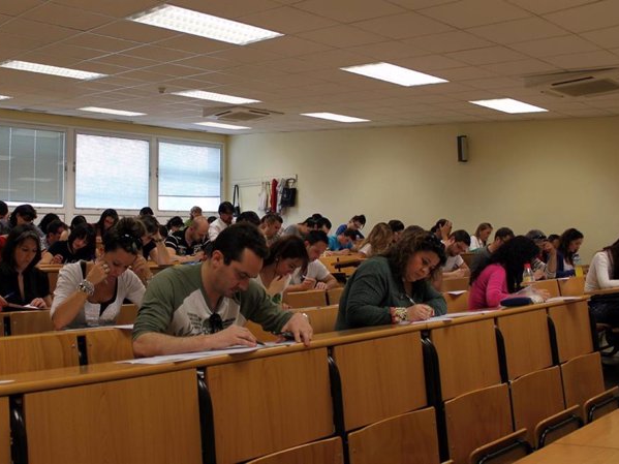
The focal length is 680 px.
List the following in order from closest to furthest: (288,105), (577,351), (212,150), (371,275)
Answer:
1. (371,275)
2. (577,351)
3. (288,105)
4. (212,150)

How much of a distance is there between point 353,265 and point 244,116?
412 centimetres

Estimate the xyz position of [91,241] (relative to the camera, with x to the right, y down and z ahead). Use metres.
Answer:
(-1.76, 0.07, 5.46)

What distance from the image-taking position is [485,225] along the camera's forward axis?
10473mm

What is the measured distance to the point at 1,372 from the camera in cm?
266

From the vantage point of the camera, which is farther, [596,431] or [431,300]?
[431,300]

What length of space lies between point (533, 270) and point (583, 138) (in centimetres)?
418

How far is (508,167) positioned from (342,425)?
9491 mm

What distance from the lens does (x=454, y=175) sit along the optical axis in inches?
465

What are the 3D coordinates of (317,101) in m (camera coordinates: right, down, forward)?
(0.12, -1.85, 9.74)

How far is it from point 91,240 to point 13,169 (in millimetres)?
7158

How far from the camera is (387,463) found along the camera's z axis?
2432mm

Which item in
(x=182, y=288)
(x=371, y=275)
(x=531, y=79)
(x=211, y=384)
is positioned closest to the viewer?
(x=211, y=384)

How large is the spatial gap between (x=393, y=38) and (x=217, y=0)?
68.6 inches

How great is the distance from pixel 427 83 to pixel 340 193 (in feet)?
16.7

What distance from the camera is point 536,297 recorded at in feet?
14.1

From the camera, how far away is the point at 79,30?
627 cm

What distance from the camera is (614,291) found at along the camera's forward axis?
5923 mm

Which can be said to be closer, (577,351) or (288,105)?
(577,351)

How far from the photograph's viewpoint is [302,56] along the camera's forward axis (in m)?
7.01

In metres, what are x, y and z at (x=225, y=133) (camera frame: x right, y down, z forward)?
(-1.77, -2.08, 14.43)

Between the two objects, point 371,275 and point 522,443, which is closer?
point 522,443

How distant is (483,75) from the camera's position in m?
7.69
